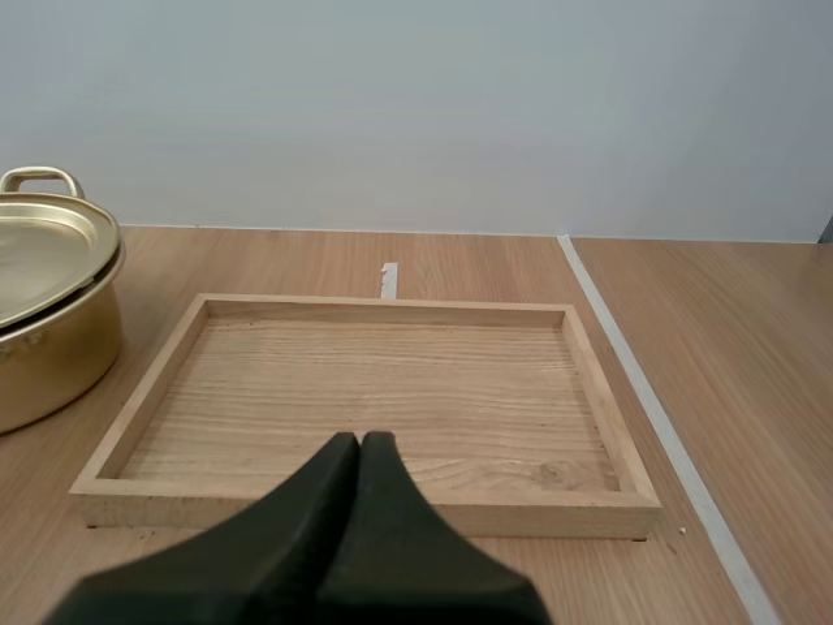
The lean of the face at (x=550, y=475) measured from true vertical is 90 deg.
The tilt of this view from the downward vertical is 55 deg.
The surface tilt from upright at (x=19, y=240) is 76 deg.
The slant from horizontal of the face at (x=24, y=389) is 76 deg.
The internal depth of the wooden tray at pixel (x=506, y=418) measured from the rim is 1.6 centimetres.
